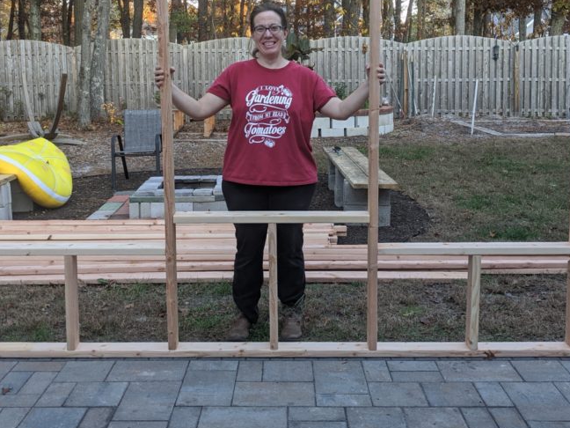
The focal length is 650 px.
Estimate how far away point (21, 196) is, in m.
6.797
